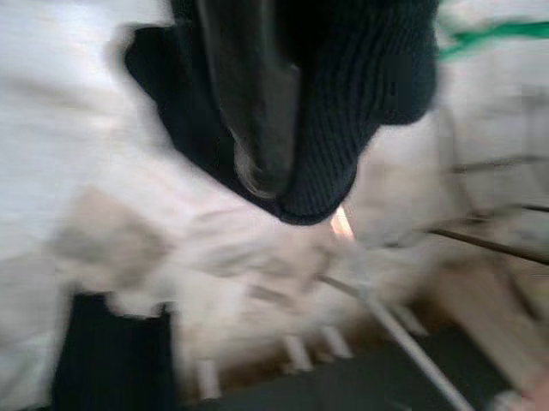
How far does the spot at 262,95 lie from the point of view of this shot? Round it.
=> In camera coordinates, the spot at 262,95 has a depth of 3 inches.
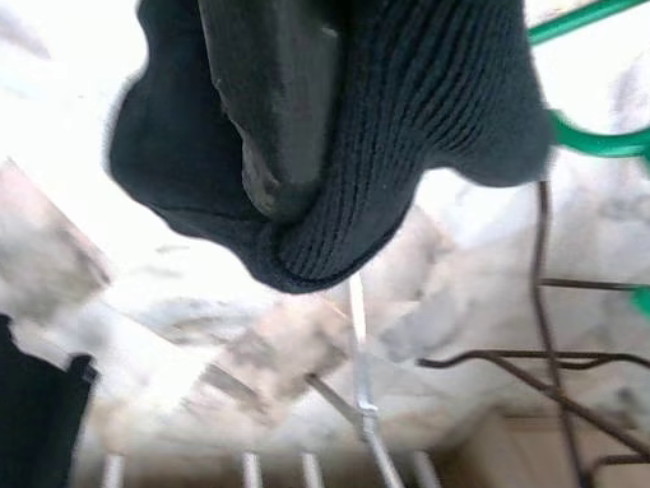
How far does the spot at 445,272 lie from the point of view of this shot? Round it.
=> In camera coordinates, the spot at 445,272 has a depth of 47 inches.
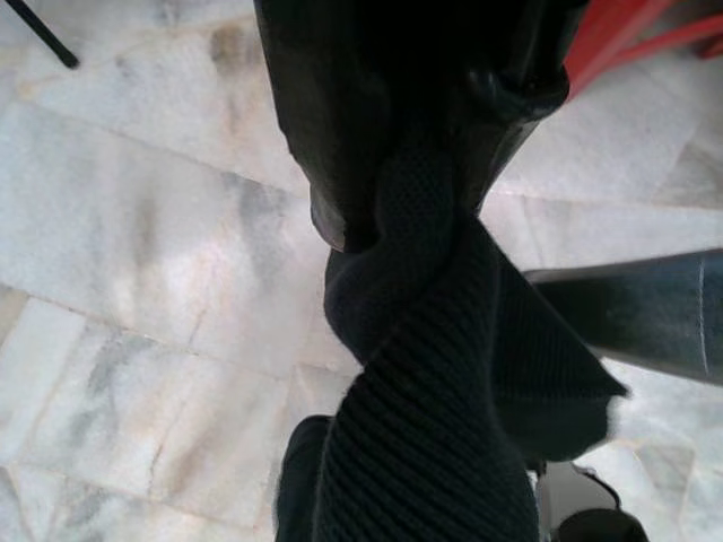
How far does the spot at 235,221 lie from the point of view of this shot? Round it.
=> In camera coordinates, the spot at 235,221 has a depth of 30 inches.
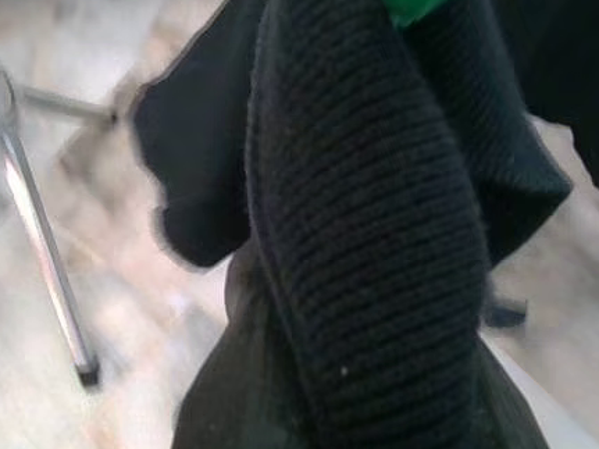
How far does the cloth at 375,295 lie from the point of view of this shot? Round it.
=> In camera coordinates, the cloth at 375,295 has a depth of 2 inches.
